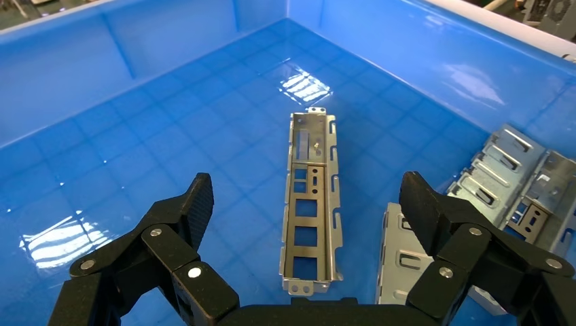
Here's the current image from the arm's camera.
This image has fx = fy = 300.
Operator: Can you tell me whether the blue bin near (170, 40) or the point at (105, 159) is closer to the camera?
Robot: point at (105, 159)
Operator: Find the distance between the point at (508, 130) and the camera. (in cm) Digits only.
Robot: 23.1
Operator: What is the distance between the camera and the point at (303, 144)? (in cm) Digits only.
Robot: 22.6
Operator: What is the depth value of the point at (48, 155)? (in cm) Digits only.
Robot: 22.6
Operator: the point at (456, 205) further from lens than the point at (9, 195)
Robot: no
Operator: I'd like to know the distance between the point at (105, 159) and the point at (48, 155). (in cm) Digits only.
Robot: 4.5
